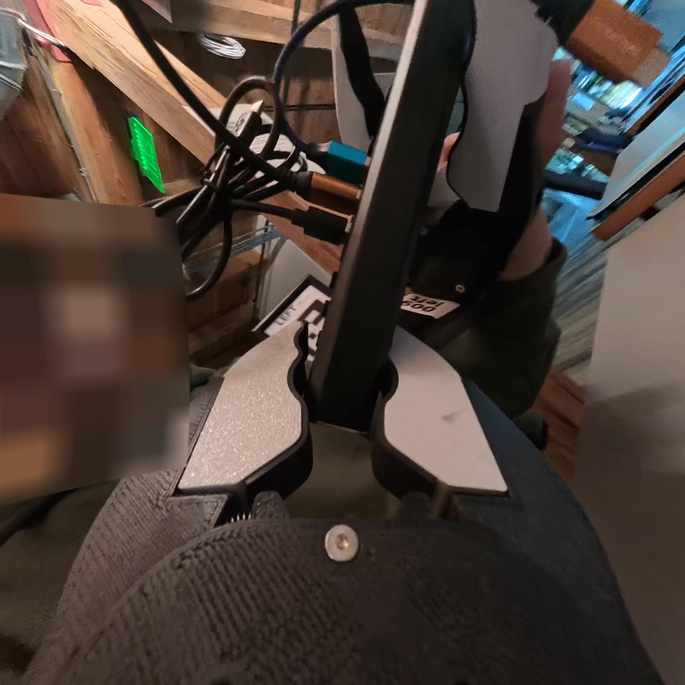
Prompt: Tell me the distance from the camera to the blue plug at (346, 163). Give it in inches. Number only.
Response: 4.0

Prompt: How far off is the hub at (392, 207) from whoever took this picture? Give it in inches. Number only.
Response: 3.6

Prompt: Straight-line distance, the hub at (392, 207) to the spot at (282, 6)? Give it in inches. Number only.
Response: 137.8

Prompt: Give me the direct distance from the copper plug at (333, 185) to the blue plug at (346, 163). Give it in inches. Number only.
Response: 0.4

Prompt: Is the spot at (210, 497) at less than 2 inches from the camera? Write 1 for yes and 0 for no.
Response: 0

Prompt: What's the range from the camera to the black plug at (322, 226)? Give it in inches. Number only.
Response: 4.2

